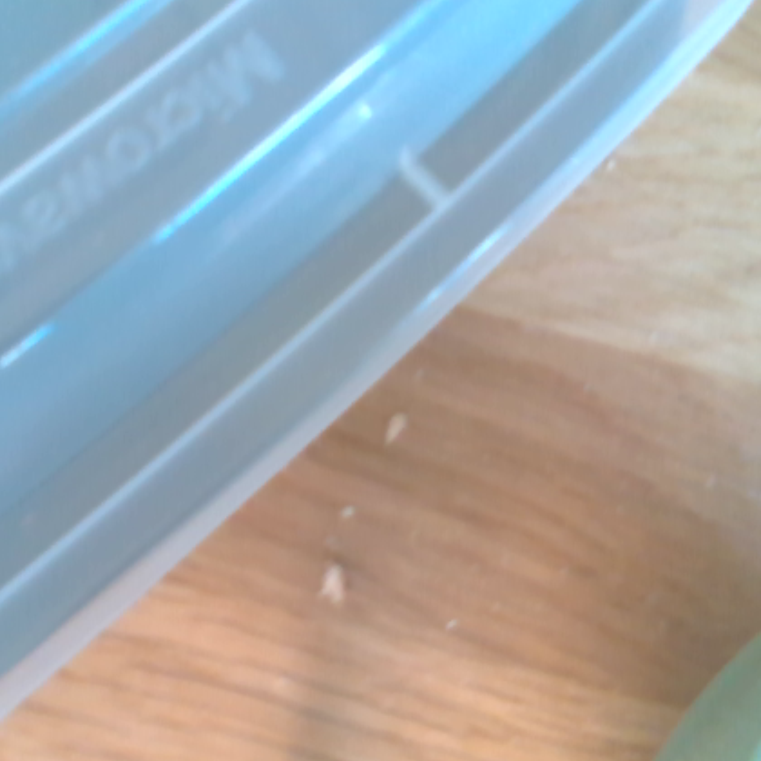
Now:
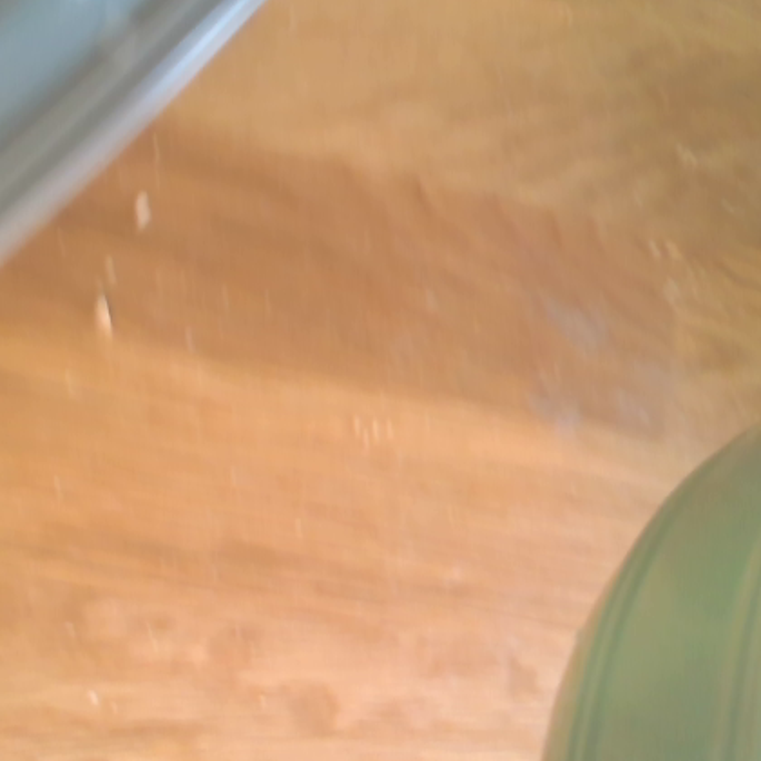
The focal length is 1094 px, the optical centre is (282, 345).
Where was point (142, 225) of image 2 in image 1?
[392, 437]
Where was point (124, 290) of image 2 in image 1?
[361, 538]
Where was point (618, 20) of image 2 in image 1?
out of view
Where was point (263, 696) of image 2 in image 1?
out of view
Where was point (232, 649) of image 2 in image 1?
out of view
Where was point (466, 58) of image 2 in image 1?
out of view
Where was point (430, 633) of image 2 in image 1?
out of view
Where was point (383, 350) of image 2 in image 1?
[733, 646]
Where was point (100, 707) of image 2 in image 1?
out of view
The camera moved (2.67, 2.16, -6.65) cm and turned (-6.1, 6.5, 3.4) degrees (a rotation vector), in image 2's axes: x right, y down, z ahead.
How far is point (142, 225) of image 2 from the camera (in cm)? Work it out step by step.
In image 1: (392, 437)
Lens distortion: small
With the camera's turn undone = (392, 437) rotated by (6.1, -6.5, -3.4) degrees = (269, 317)
Parallax in x = 269 - 142 = 127 px
Pixels from centre = 269 - 282 = -13 px
Depth = (focal length · move right - pixels from centre · move ahead) / parallax = (1094 · 2.67 - (-13) · (-6.65)) / 127 = (2920.98 - 86.45) / 127 = 2834.53 / 127 = 22.3 cm
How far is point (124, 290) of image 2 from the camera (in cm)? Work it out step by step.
In image 1: (361, 538)
Lens distortion: small
With the camera's turn undone = (361, 538) rotated by (6.1, -6.5, -3.4) degrees = (244, 418)
Parallax in y = 418 - 290 = 128 px
Pixels from centre = 418 - 345 = 73 px
Depth = (focal length · move down - pixels from centre · move ahead) / parallax = (1094 · 2.16 - 73 · (-6.65)) / 128 = (2363.04 - (-485.45)) / 128 = 2848.49 / 128 = 22.3 cm
